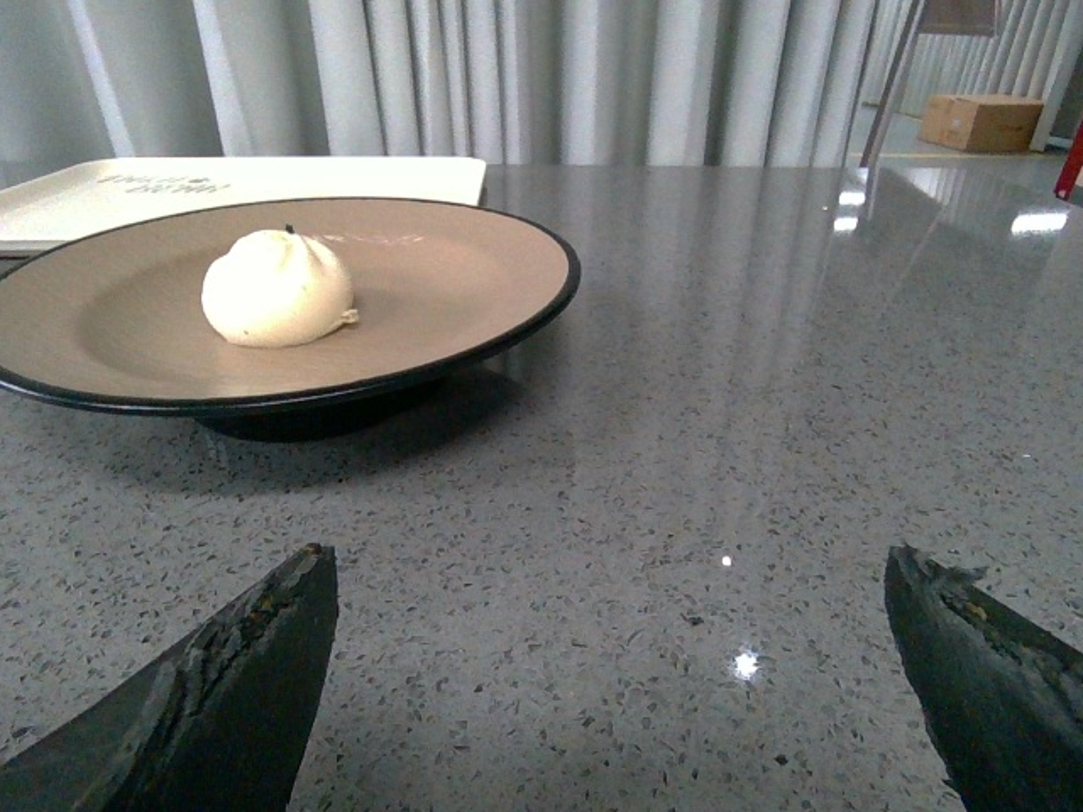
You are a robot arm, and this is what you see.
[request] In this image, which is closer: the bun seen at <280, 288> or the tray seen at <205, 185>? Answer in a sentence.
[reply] Between the bun seen at <280, 288> and the tray seen at <205, 185>, the one closer to the camera is the bun.
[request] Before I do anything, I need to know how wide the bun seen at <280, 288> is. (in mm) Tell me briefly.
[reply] The bun seen at <280, 288> is approximately 55 mm in width.
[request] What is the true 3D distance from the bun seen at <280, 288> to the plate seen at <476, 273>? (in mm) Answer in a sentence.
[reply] A straight line from the bun seen at <280, 288> to the plate seen at <476, 273> would be 96 mm long.
